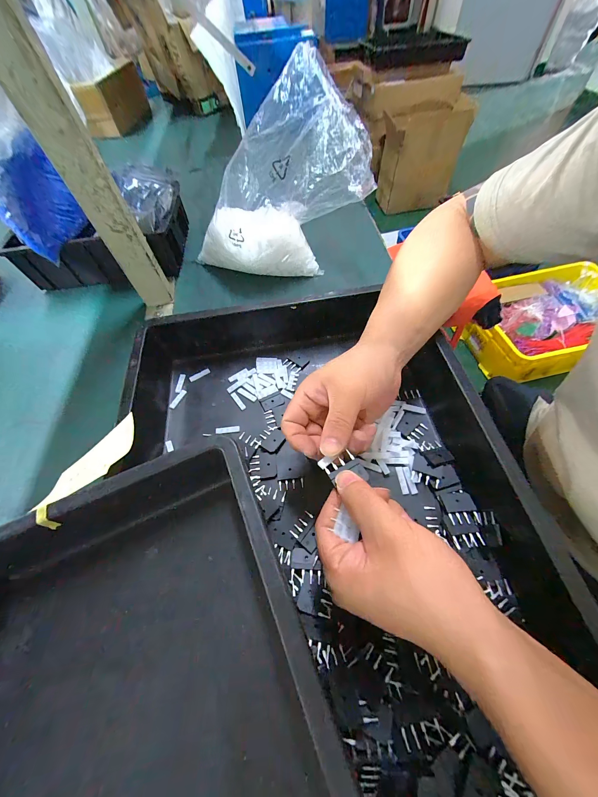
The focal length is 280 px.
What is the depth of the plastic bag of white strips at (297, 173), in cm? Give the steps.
Opposite edges: (323, 61), (200, 264)
True size ≈ 37.2 cm
Size in the image = sqrt((323 - 200)^2 + (264 - 61)^2) = 237 px
Depth = focal length * true size / size in the image = 280 * 37.2 / 237 = 43.9 cm
